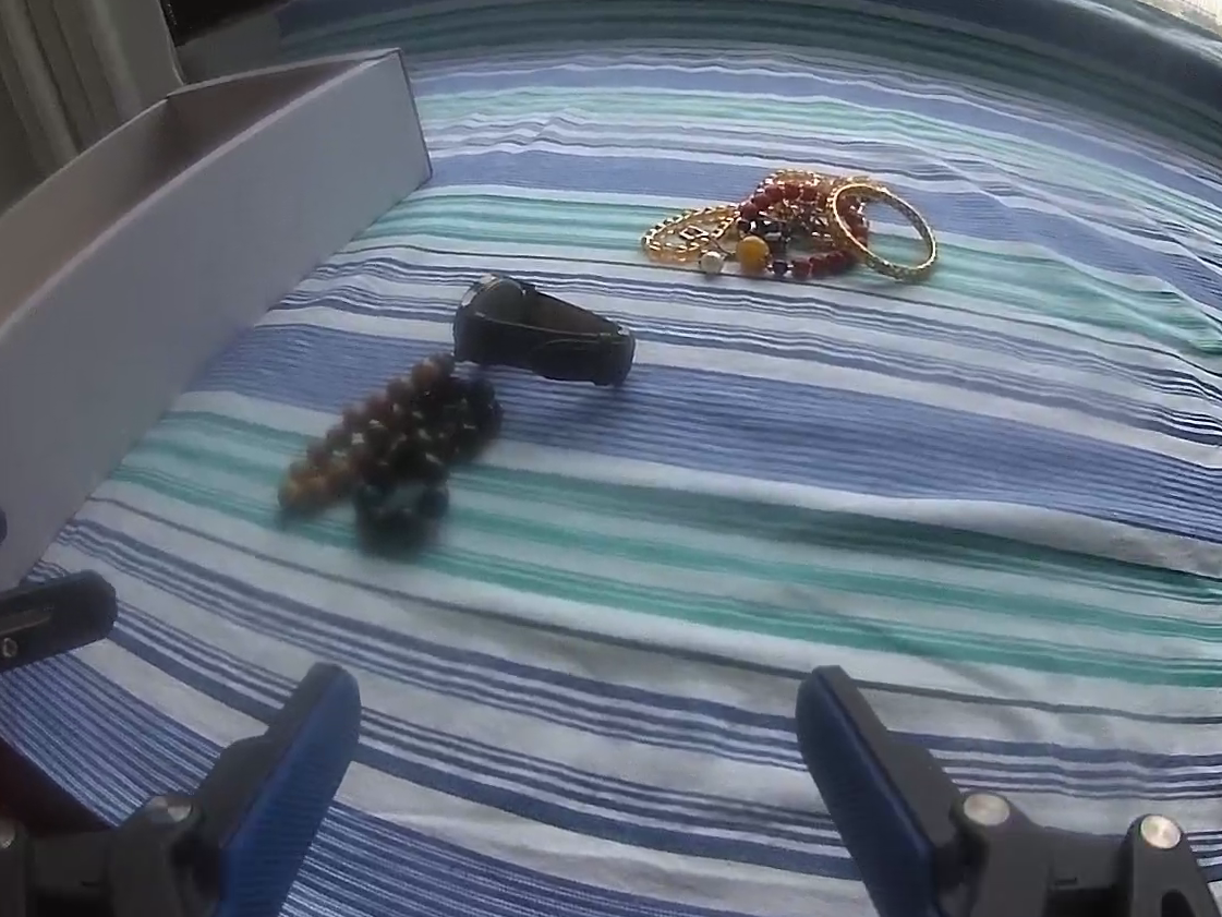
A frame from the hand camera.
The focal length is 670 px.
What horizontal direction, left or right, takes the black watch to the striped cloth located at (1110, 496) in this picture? Right
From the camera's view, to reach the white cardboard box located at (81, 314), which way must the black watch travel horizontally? Left
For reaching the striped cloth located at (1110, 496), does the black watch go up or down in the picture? Down
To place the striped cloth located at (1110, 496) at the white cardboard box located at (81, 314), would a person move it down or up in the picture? Up
